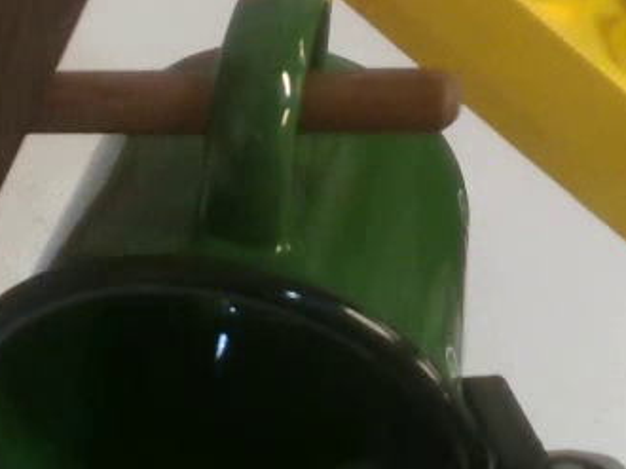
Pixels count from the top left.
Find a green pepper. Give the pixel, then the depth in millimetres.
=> I can't find the green pepper in this picture.
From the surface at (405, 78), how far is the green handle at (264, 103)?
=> Roughly 20 millimetres.
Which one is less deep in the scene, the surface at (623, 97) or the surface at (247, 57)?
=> The surface at (247, 57).
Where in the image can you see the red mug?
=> There isn't a red mug in this view.
